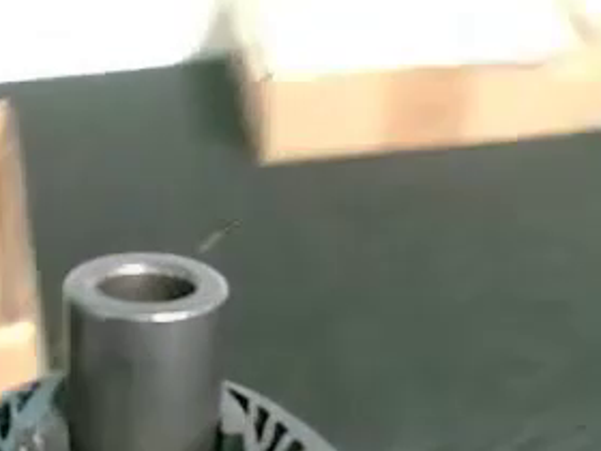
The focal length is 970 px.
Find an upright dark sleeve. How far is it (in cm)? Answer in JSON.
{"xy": [144, 447], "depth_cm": 11.8}
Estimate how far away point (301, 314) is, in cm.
41.3
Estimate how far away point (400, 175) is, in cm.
48.2
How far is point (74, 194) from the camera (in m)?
0.476
